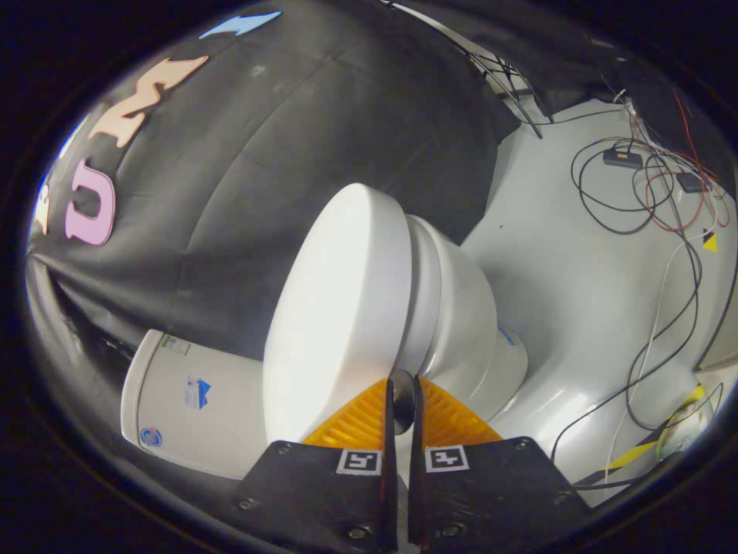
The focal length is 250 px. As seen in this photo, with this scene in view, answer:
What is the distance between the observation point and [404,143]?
0.567 metres

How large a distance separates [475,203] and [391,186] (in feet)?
0.936

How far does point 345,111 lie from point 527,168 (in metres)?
0.567

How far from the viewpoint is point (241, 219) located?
59.2 cm

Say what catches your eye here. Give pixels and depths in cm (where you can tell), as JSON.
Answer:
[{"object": "bowl", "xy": [468, 323]}, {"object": "tank", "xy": [194, 401]}, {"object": "seat", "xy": [427, 285]}, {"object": "white toilet lid", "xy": [341, 308]}, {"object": "pale grey floor", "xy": [563, 261], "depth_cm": 42.4}]

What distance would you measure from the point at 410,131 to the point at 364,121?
0.126m

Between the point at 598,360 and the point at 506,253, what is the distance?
0.383 meters

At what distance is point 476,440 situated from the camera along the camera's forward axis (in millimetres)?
72

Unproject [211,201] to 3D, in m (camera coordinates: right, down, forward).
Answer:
(-0.420, -0.225, 0.540)

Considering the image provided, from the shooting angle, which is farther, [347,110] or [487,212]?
[487,212]

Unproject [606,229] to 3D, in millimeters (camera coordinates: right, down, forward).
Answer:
(482, -123, 337)

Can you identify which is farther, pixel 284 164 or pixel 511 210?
pixel 511 210

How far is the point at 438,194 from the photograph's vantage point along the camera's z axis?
670 millimetres

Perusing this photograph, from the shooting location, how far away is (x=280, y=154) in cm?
52.1

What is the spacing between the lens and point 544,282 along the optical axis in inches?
17.61

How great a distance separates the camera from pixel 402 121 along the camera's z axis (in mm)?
531

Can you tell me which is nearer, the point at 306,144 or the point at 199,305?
the point at 306,144

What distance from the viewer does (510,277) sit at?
21.01 inches
